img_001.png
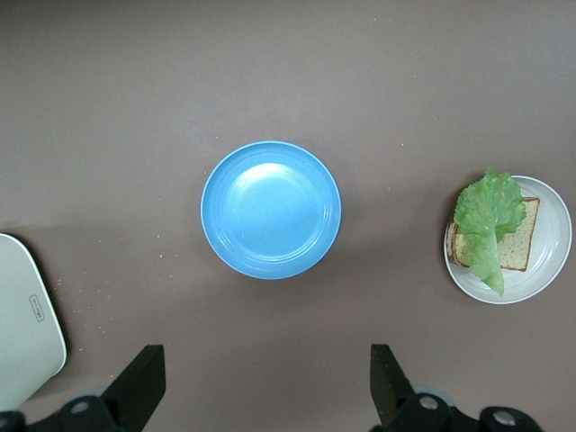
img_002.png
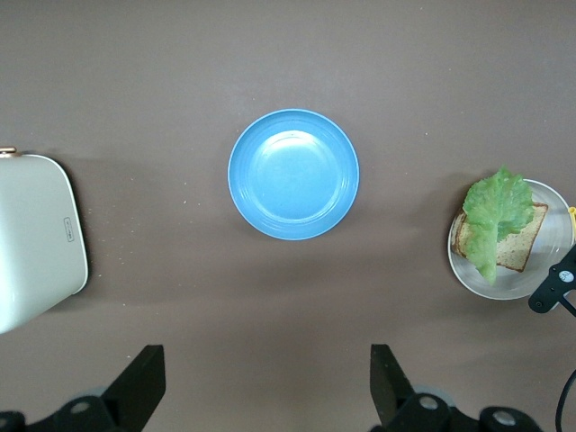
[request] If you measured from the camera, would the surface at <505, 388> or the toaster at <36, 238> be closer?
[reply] the toaster at <36, 238>
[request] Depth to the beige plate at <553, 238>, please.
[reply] 55.0 centimeters
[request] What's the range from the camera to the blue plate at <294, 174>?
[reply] 54.4 centimeters
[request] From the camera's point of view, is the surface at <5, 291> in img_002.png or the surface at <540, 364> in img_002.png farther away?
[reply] the surface at <540, 364> in img_002.png
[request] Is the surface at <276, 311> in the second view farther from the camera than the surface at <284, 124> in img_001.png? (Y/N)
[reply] Y
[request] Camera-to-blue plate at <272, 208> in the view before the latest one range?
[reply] 51.1 centimeters
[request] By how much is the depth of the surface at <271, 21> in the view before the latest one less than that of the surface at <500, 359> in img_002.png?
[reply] 13.5 centimeters
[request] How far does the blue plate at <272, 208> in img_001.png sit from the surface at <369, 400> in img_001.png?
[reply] 35.9 centimeters
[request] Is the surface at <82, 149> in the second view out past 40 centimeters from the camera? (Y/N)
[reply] Y
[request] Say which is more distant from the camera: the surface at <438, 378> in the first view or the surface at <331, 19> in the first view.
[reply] the surface at <438, 378> in the first view
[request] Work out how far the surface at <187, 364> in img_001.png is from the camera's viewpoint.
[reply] 55.0 centimeters
